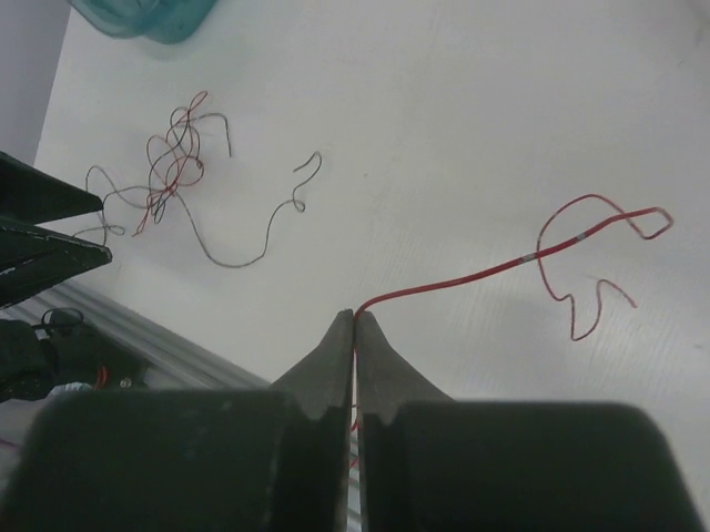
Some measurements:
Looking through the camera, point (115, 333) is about 579 mm away.
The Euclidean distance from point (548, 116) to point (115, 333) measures 583 mm.
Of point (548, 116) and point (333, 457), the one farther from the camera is point (548, 116).
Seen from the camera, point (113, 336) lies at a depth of 579 mm.
